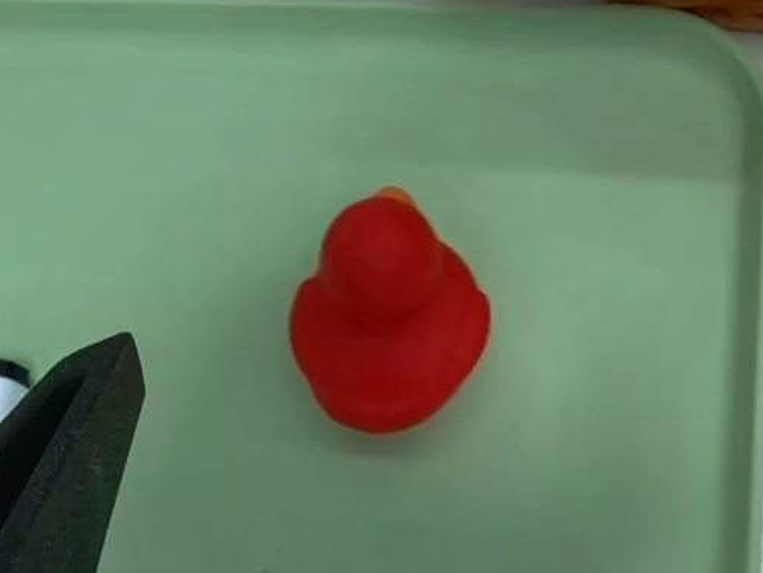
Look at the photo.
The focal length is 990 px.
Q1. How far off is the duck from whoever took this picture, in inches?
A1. about 8 inches

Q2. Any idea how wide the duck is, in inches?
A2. about 2 inches

